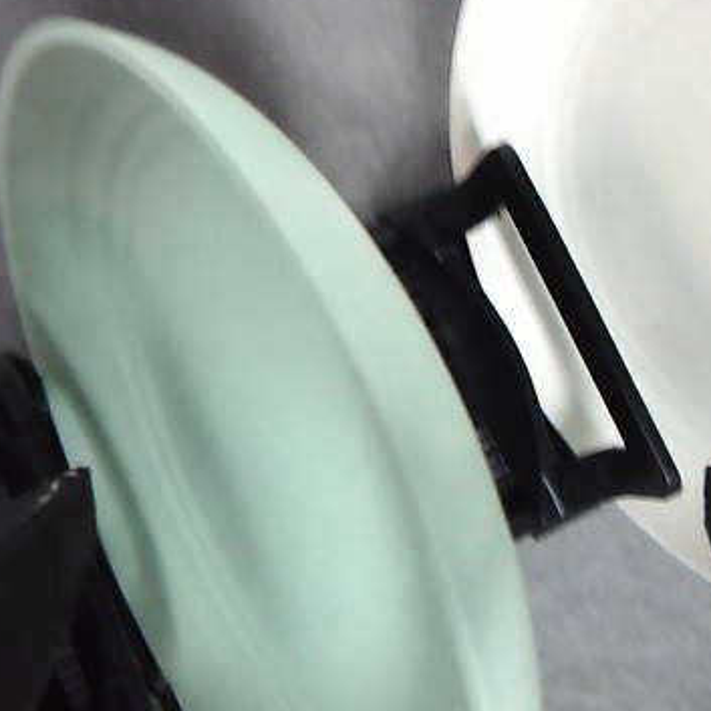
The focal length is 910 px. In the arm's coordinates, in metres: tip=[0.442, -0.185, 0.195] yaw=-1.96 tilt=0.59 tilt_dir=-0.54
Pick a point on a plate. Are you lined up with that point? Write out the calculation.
Plate: at (268, 468)
Spot straight below the gripper: (401, 494)
Gap right in the picture ≈ -0.023 m
Gap up in the picture ≈ 0.008 m
Picture right, in the arm's axes = (cos(yaw), sin(yaw)) = (cos(-1.96), sin(-1.96)) = (-0.379, -0.925)
Picture up, in the arm's axes = (-sin(yaw), cos(yaw)) = (0.925, -0.379)
Move = gap right · picture right + gap up · picture up = -0.023 · (-0.379, -0.925) + 0.008 · (0.925, -0.379) = (0.016, 0.018) m
New position = tip + move = (0.442, -0.185) + (0.016, 0.018) = (0.458, -0.167) m
Distance to move = √(0.016² + 0.018²) = 0.024 m
Lined up (within 0.02 m)? 0.024 ≥ 0.02, so no
